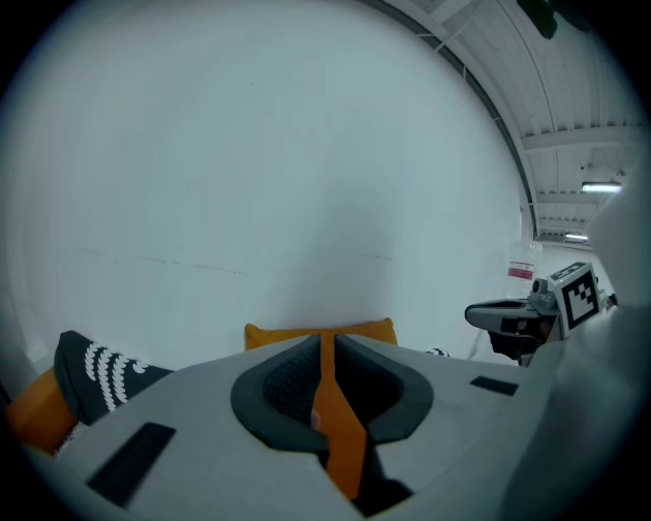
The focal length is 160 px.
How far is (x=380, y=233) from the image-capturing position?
0.414 m

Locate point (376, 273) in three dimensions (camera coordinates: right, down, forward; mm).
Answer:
(143, 36, 426)

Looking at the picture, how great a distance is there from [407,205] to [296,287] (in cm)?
40.7

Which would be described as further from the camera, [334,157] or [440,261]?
[440,261]

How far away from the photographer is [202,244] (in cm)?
27.7

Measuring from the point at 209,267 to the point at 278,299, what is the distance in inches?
6.57

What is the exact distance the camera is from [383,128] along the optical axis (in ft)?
1.250

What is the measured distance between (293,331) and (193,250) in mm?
292

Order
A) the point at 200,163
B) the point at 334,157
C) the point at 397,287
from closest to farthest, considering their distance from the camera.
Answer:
the point at 200,163 < the point at 334,157 < the point at 397,287

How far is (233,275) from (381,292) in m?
0.391

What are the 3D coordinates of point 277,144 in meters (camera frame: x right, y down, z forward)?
(-0.109, -0.264, 0.298)

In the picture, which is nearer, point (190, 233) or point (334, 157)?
point (190, 233)

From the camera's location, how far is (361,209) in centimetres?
38.6

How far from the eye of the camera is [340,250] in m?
0.380

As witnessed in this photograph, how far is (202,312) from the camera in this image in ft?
0.950

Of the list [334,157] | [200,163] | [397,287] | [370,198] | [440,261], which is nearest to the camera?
[200,163]

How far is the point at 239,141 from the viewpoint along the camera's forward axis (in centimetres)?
27.0

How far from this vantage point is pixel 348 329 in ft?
1.350

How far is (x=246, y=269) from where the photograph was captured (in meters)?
0.314

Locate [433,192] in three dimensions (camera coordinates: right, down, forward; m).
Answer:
(0.393, -0.246, 0.477)

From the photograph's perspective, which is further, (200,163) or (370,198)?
(370,198)

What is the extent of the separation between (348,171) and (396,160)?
182 mm

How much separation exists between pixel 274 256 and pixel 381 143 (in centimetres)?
44.2
